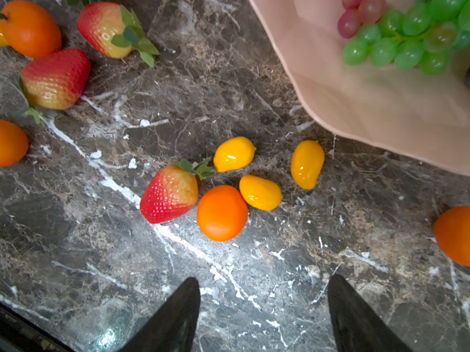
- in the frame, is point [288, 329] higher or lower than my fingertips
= Lower
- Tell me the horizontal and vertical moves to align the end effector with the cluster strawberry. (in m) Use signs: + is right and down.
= (-0.074, -0.001)
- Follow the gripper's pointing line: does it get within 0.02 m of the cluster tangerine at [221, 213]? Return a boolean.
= False
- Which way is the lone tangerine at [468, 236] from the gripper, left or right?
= right
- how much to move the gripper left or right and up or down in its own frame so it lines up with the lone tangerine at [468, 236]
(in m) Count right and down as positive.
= (0.157, 0.020)
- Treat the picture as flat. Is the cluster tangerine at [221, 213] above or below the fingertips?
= Above
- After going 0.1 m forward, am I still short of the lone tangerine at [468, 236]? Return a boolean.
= False
